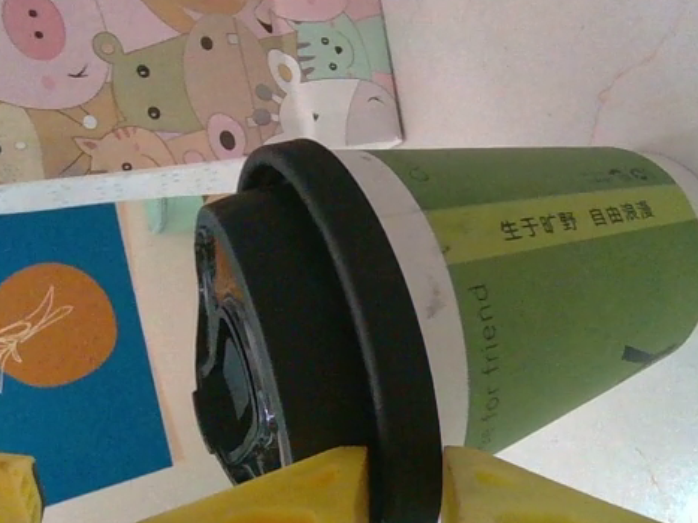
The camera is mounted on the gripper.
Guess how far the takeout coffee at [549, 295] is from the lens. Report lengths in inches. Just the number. 4.2
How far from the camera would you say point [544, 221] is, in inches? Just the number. 4.4
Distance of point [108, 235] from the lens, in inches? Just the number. 33.3
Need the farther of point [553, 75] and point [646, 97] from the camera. point [553, 75]
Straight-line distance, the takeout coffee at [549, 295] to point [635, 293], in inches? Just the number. 1.2
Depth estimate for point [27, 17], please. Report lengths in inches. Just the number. 9.3
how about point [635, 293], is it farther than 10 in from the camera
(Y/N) N
